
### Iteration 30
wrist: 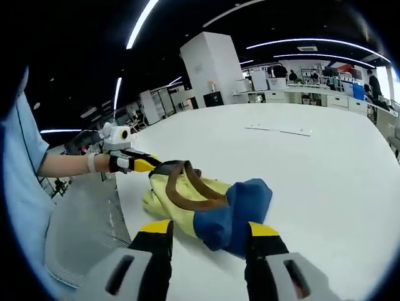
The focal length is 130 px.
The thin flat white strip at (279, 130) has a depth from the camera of 446mm.
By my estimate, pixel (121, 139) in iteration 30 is 307mm from the camera.
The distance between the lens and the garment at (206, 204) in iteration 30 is 191mm.

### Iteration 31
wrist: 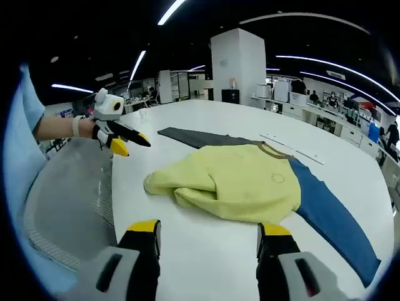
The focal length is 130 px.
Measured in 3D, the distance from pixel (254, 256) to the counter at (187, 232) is 112mm.

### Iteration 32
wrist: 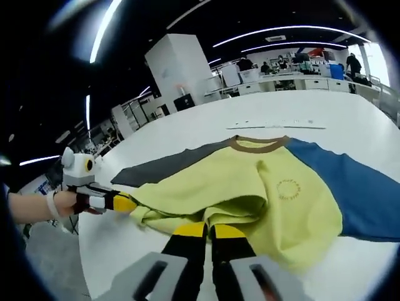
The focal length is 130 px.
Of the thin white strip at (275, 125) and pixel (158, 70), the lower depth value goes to the thin white strip at (275, 125).
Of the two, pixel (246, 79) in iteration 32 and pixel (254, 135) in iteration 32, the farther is pixel (246, 79) in iteration 32.

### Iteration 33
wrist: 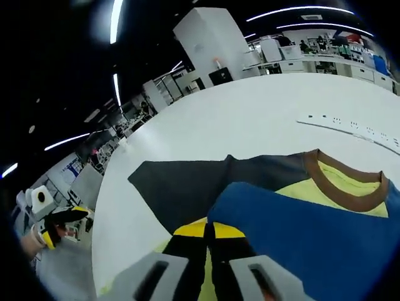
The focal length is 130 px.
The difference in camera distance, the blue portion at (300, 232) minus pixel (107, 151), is -4328mm.

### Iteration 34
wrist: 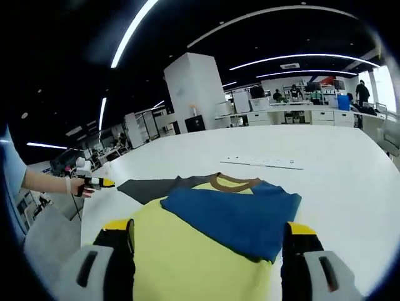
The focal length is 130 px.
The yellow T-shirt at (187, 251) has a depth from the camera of 178mm.
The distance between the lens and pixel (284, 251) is 68mm.
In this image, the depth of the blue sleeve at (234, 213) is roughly 228mm.
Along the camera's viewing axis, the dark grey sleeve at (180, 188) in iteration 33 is 220mm out.
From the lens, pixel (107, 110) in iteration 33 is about 4183mm away.
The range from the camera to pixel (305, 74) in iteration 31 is 3554mm.
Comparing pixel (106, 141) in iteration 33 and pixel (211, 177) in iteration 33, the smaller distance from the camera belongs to pixel (211, 177) in iteration 33.
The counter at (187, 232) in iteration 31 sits 191mm from the camera.
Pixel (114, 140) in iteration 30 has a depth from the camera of 285mm.
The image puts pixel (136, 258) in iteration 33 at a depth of 139mm.
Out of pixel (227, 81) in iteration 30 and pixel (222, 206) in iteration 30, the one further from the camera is pixel (227, 81) in iteration 30.
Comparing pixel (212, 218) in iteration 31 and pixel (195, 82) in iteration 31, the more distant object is pixel (195, 82) in iteration 31.
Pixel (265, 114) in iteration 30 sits 667mm from the camera.
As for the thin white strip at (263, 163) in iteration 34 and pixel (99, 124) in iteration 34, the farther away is pixel (99, 124) in iteration 34.
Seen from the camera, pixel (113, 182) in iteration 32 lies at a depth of 394mm.
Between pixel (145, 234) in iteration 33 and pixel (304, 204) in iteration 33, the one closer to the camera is pixel (304, 204) in iteration 33.
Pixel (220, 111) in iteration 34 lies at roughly 2589mm from the camera.
